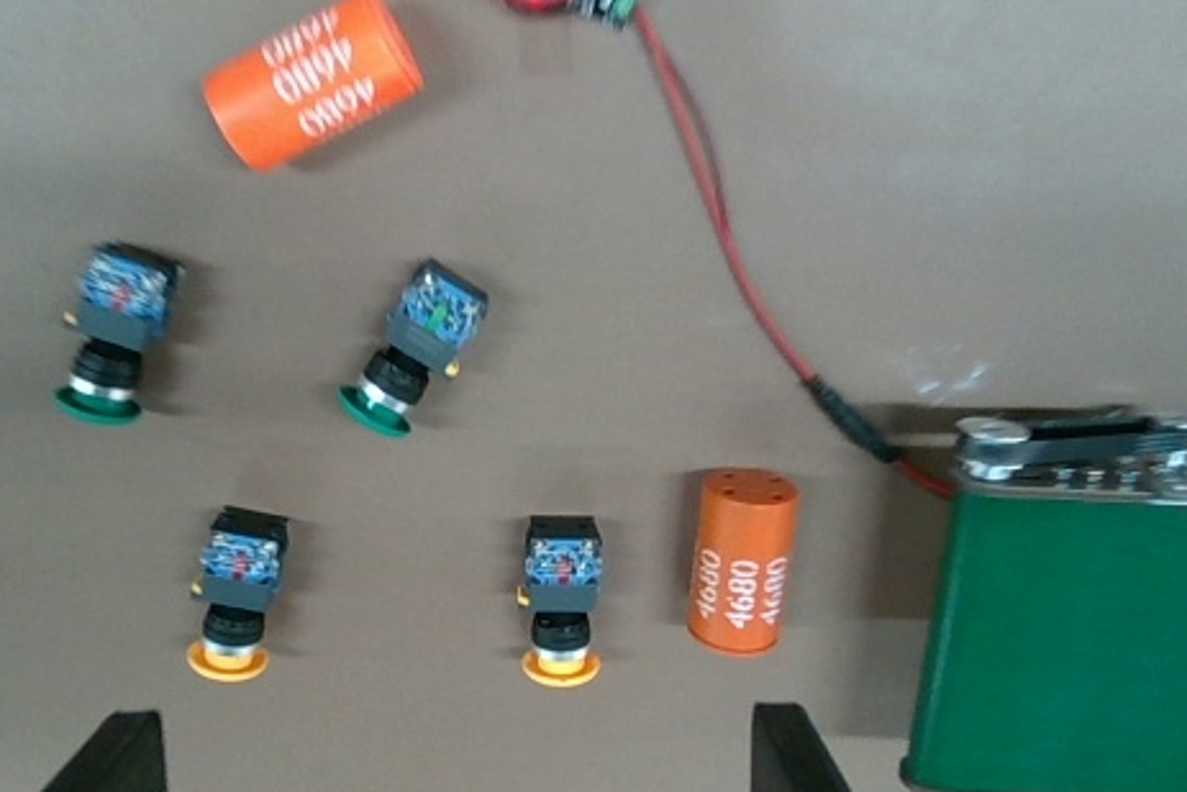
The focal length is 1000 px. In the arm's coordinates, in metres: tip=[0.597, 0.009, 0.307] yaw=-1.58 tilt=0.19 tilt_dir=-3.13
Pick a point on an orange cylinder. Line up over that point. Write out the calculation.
Orange cylinder: at (752, 506)
Spot straight below the gripper: (502, 299)
Error right in the image ≈ 0.113 m
Error up in the image ≈ -0.089 m
Image right, in the arm's axes = (cos(yaw), sin(yaw)) = (cos(-1.58), sin(-1.58)) = (-0.009, -1.000)
Image up, in the arm's axes = (-sin(yaw), cos(yaw)) = (1.000, -0.009)
Move = error right × image right + error up × image up = 0.113 × (-0.009, -1.000) + (-0.089) × (1.000, -0.009) = (-0.090, -0.112) m
New position = tip + move = (0.597, 0.009) + (-0.090, -0.112) = (0.507, -0.103) m
Distance to move = √((-0.090)² + (-0.112)²) = 0.144 m
Lined up before the move (within 0.02 m)? 0.144 ≥ 0.02, so no
